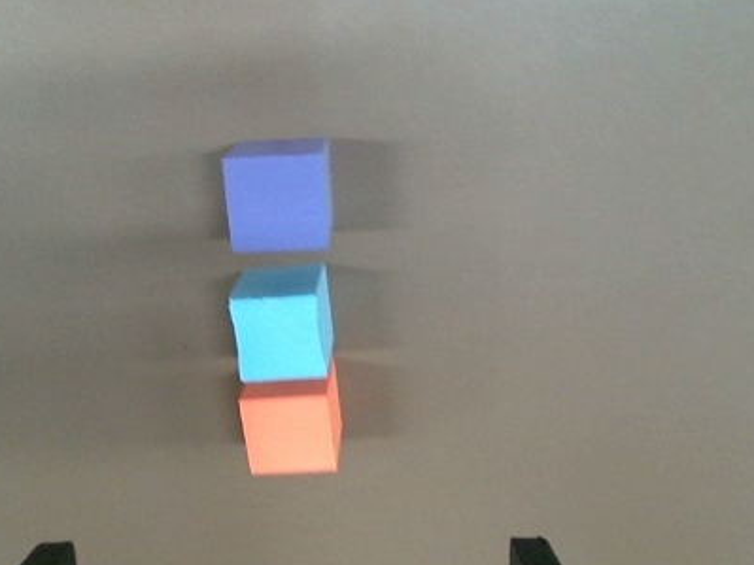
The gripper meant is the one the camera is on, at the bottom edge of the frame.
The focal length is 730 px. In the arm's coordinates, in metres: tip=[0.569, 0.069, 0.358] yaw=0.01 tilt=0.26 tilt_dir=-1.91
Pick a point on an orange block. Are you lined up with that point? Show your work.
Orange block: pixel (290, 418)
Spot straight below the gripper: (368, 186)
Gap right in the picture ≈ -0.051 m
Gap up in the picture ≈ -0.148 m
Picture right, in the arm's axes = (cos(yaw), sin(yaw)) = (cos(0.01), sin(0.01)) = (1.000, 0.010)
Picture up, in the arm's axes = (-sin(yaw), cos(yaw)) = (-0.010, 1.000)
Move = gap right × picture right + gap up × picture up = -0.051 × (1.000, 0.010) + (-0.148) × (-0.010, 1.000) = (-0.050, -0.149) m
New position = tip + move = (0.569, 0.069) + (-0.050, -0.149) = (0.519, -0.080) m
Length of the move = √((-0.050)² + (-0.149)²) = 0.157 m
Lined up (within 0.02 m)? 0.157 ≥ 0.02, so no
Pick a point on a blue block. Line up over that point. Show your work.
Blue block: pixel (282, 318)
Spot straight below the gripper: (368, 186)
Gap right in the picture ≈ -0.053 m
Gap up in the picture ≈ -0.073 m
Picture right, in the arm's axes = (cos(yaw), sin(yaw)) = (cos(0.01), sin(0.01)) = (1.000, 0.010)
Picture up, in the arm's axes = (-sin(yaw), cos(yaw)) = (-0.010, 1.000)
Move = gap right × picture right + gap up × picture up = -0.053 × (1.000, 0.010) + (-0.073) × (-0.010, 1.000) = (-0.052, -0.074) m
New position = tip + move = (0.569, 0.069) + (-0.052, -0.074) = (0.517, -0.005) m
Length of the move = √((-0.052)² + (-0.074)²) = 0.090 m
Lined up to begin with (within 0.02 m)? 0.090 ≥ 0.02, so no
